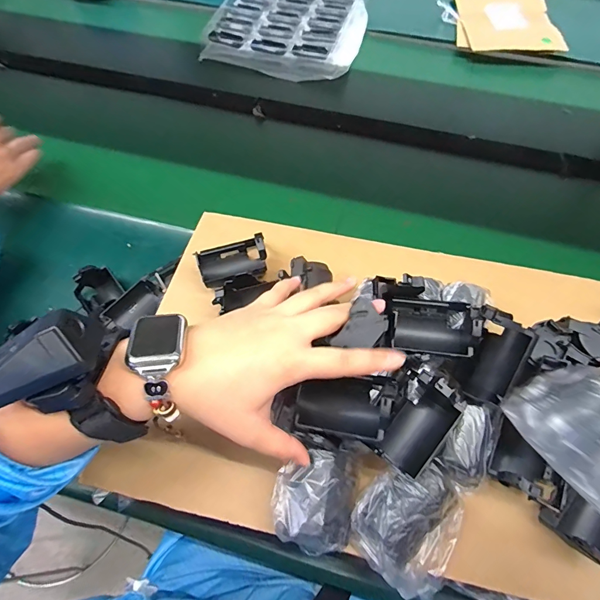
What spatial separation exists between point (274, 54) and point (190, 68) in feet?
0.70

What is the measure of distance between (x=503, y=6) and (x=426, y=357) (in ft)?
3.29

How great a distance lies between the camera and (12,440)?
0.24m

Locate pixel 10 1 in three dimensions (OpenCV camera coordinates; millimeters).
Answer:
(-749, -774, 1056)

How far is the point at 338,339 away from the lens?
0.27 m

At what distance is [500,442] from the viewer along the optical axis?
30.2cm

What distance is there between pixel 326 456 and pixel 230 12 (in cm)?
101.3

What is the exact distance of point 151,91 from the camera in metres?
0.81

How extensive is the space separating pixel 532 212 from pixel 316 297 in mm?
543

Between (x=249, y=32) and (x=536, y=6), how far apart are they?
679mm

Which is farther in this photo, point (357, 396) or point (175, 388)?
point (357, 396)

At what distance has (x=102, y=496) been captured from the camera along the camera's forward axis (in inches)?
13.19

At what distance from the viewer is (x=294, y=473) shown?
0.28m

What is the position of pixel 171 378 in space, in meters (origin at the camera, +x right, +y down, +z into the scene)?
(-0.080, 0.049, 0.240)

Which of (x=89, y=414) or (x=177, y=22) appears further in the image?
(x=177, y=22)

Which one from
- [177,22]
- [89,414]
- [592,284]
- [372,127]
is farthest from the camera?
[177,22]

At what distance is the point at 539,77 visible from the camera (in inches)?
32.55

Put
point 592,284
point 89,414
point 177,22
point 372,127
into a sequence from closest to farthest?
point 89,414 → point 592,284 → point 372,127 → point 177,22

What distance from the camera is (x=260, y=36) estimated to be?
33.90 inches

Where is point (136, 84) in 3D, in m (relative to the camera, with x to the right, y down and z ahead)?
(-0.333, -0.442, 0.811)

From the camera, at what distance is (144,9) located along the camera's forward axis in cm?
102.7

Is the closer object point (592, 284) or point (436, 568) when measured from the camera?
point (436, 568)

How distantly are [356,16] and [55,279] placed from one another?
0.84 meters
